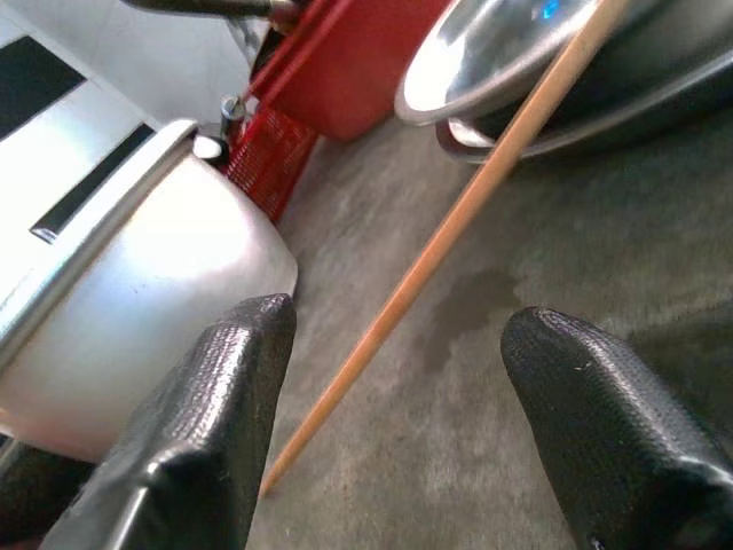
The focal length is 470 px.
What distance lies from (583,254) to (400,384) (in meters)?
0.075

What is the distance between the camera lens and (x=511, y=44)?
0.667 ft

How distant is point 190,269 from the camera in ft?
0.841

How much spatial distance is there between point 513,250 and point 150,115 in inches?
31.17

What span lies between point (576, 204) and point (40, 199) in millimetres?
685

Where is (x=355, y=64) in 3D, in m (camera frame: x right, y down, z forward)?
(-0.010, -0.164, 0.363)

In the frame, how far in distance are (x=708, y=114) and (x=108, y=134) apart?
2.582 ft

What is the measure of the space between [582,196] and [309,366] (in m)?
0.152

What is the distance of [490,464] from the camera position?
115mm

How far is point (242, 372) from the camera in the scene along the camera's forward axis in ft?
0.220

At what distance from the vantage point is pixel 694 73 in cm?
9.9

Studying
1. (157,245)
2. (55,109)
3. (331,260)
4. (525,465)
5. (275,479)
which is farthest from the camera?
(55,109)

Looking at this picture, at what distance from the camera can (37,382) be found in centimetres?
22.7

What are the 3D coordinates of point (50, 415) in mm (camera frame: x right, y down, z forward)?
(-166, 74, 242)

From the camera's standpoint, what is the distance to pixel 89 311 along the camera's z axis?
0.225 meters

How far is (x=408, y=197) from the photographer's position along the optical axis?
27.2 centimetres

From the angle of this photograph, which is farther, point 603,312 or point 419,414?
point 419,414

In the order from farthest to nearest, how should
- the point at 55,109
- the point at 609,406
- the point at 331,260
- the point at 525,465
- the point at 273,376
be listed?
1. the point at 55,109
2. the point at 331,260
3. the point at 525,465
4. the point at 273,376
5. the point at 609,406

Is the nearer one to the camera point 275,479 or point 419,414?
point 419,414

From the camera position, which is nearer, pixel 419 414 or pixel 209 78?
pixel 419 414

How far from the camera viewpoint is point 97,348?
0.762ft

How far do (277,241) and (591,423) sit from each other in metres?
0.288

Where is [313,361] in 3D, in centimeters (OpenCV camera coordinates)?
(-2.8, 4.4, 23.8)
